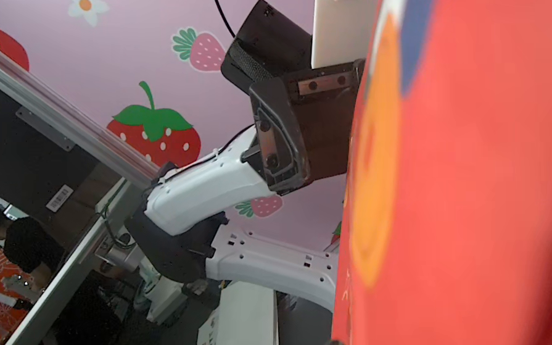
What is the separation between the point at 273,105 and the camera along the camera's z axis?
0.32 meters

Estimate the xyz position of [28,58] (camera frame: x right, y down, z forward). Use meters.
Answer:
(-0.403, -0.182, 0.765)

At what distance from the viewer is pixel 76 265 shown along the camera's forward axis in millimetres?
922

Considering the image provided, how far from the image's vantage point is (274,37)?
325 millimetres

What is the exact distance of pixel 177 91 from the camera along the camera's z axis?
78.3cm

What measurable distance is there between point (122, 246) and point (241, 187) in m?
0.61

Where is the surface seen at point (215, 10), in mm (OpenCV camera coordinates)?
(-97, -259, 712)

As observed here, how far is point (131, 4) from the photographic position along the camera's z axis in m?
0.71

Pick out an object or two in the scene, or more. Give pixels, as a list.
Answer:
- red paper (501, 152)

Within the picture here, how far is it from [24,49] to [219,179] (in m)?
0.50

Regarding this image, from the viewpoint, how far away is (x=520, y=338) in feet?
0.20

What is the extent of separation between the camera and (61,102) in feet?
2.62

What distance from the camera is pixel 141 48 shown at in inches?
29.46
